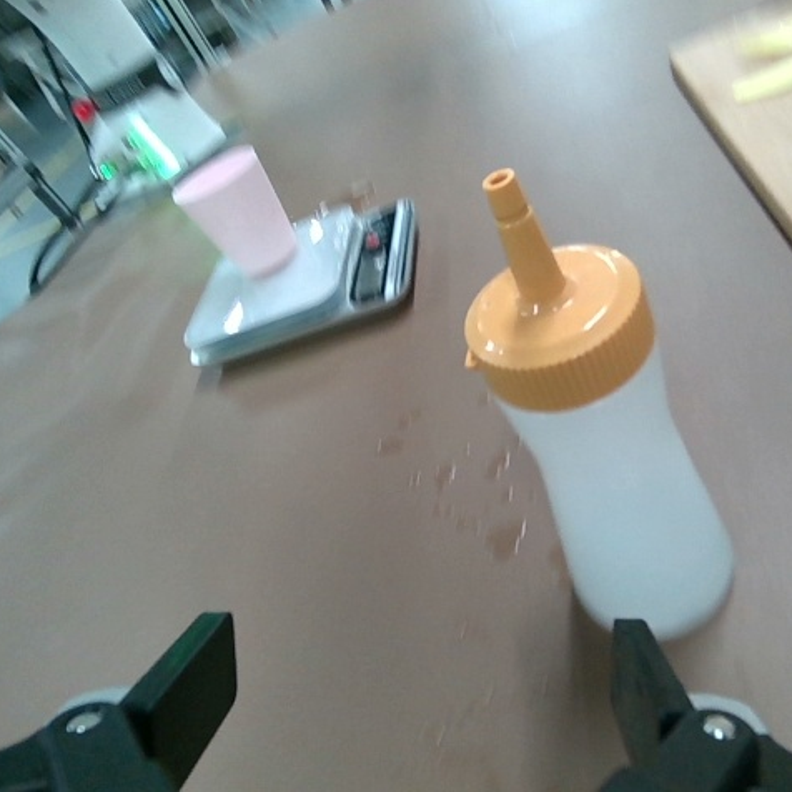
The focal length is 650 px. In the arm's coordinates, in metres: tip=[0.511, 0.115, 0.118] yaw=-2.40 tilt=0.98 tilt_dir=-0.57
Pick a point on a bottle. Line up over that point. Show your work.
Bottle: pixel (558, 330)
Where the gripper would land: (565, 774)
Offset right in the picture ≈ 0.051 m
Offset up in the picture ≈ 0.056 m
Picture right, in the arm's axes = (cos(yaw), sin(yaw)) = (cos(-2.40), sin(-2.40)) = (-0.737, -0.675)
Picture up, in the arm's axes = (-sin(yaw), cos(yaw)) = (0.675, -0.737)
Move = offset right × picture right + offset up × picture up = 0.051 × (-0.737, -0.675) + 0.056 × (0.675, -0.737) = (0.000, -0.076) m
Target = tip + move = (0.511, 0.115) + (0.000, -0.076) = (0.511, 0.039) m
Distance to move = √(0.000² + (-0.076)²) = 0.076 m
Lined up to begin with (within 0.02 m)? 0.076 ≥ 0.02, so no
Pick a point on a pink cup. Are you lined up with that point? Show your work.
Pink cup: pixel (228, 197)
Where the gripper would land: (565, 774)
Offset right in the picture ≈ -0.185 m
Offset up in the picture ≈ 0.392 m
Picture right, in the arm's axes = (cos(yaw), sin(yaw)) = (cos(-2.40), sin(-2.40)) = (-0.737, -0.675)
Picture up, in the arm's axes = (-sin(yaw), cos(yaw)) = (0.675, -0.737)
Move = offset right × picture right + offset up × picture up = -0.185 × (-0.737, -0.675) + 0.392 × (0.675, -0.737) = (0.401, -0.164) m
Target = tip + move = (0.511, 0.115) + (0.401, -0.164) = (0.912, -0.049) m
Distance to move = √(0.401² + (-0.164)²) = 0.433 m
Lined up (within 0.02 m)? 0.433 ≥ 0.02, so no
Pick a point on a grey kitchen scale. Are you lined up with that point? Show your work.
Grey kitchen scale: pixel (351, 272)
Where the gripper would land: (565, 774)
Offset right in the picture ≈ -0.123 m
Offset up in the picture ≈ 0.377 m
Picture right, in the arm's axes = (cos(yaw), sin(yaw)) = (cos(-2.40), sin(-2.40)) = (-0.737, -0.675)
Picture up, in the arm's axes = (-sin(yaw), cos(yaw)) = (0.675, -0.737)
Move = offset right × picture right + offset up × picture up = -0.123 × (-0.737, -0.675) + 0.377 × (0.675, -0.737) = (0.345, -0.195) m
Target = tip + move = (0.511, 0.115) + (0.345, -0.195) = (0.856, -0.080) m
Distance to move = √(0.345² + (-0.195)²) = 0.396 m
Lined up (within 0.02 m)? 0.396 ≥ 0.02, so no
